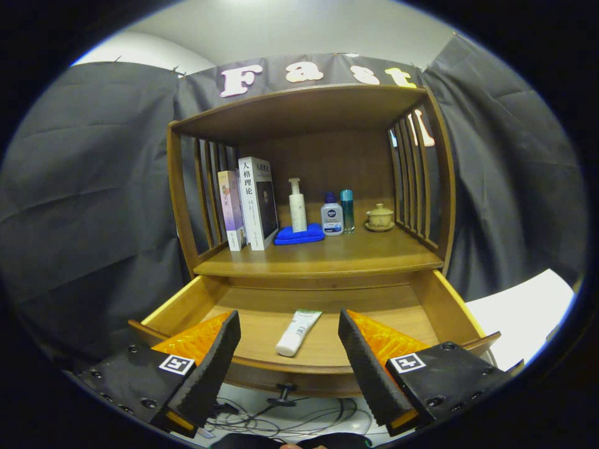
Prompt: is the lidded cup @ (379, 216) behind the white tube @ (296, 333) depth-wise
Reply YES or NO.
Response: YES.

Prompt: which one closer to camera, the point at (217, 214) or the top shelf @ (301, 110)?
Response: The top shelf @ (301, 110).

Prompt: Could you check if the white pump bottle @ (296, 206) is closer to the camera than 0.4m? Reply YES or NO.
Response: NO.

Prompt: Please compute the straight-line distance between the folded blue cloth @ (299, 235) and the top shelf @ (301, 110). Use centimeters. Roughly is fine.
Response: 36cm.

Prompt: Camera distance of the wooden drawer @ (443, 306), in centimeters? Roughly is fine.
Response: 25cm.

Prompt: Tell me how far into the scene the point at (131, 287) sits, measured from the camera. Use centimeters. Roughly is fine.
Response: 65cm.

